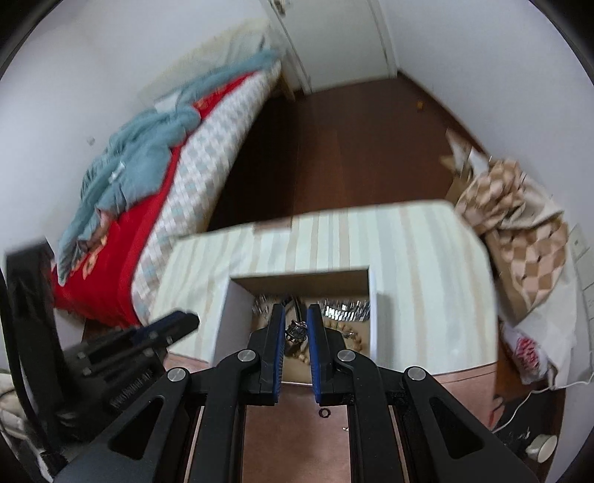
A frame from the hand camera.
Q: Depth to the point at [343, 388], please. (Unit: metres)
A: approximately 0.064 metres
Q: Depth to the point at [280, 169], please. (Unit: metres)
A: approximately 1.236 metres
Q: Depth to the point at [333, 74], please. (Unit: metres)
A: approximately 1.621 metres
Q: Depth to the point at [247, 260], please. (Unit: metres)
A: approximately 0.377 metres
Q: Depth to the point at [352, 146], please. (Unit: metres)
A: approximately 1.139 metres
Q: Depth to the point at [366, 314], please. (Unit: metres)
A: approximately 0.261 metres
